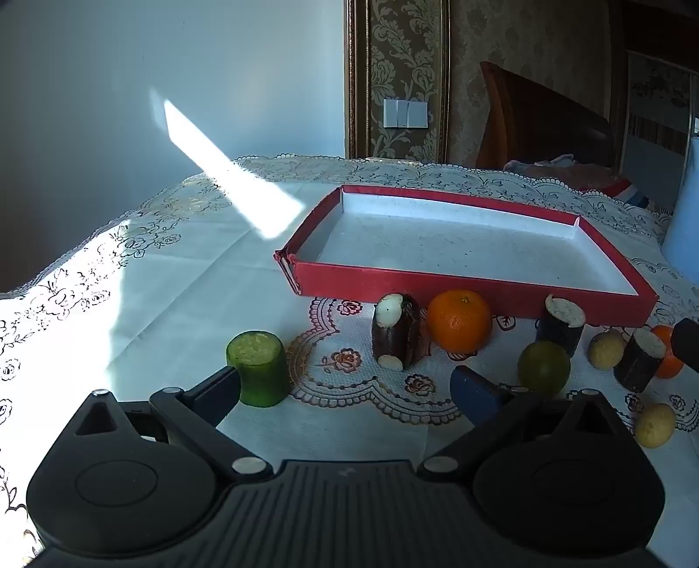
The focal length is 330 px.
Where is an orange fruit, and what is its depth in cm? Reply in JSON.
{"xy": [459, 322], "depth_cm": 18.4}
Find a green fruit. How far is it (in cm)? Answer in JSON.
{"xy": [545, 363], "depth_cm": 15.3}
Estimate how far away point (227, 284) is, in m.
0.263
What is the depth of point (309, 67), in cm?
74.4
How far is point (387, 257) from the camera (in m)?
0.299
